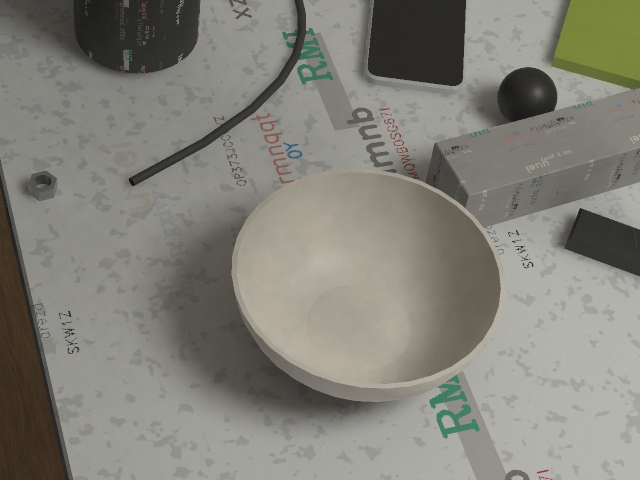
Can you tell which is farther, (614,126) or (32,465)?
(32,465)

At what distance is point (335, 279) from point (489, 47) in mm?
244

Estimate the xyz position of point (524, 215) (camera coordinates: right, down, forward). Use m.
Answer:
(0.131, -0.016, 0.973)

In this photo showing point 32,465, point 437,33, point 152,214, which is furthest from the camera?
point 32,465

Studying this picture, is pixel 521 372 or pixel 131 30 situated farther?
pixel 131 30

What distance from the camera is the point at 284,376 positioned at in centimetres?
87.9

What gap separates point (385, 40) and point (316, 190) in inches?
7.30

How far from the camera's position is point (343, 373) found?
2.882 ft

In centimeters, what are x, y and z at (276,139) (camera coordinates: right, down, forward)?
(-2.8, -6.6, 99.5)

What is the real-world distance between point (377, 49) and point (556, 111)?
0.455 feet

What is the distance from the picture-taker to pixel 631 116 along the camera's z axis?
98.4cm

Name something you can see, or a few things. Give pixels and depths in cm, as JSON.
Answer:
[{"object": "bowl", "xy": [367, 284], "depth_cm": 92.2}]

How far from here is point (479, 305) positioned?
885 millimetres

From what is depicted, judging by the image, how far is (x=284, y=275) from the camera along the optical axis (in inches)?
35.74

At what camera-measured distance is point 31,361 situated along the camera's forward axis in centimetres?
198.9

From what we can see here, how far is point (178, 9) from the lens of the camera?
982 millimetres

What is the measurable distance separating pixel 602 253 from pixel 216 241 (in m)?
0.240

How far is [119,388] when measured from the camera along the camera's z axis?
86.3 centimetres
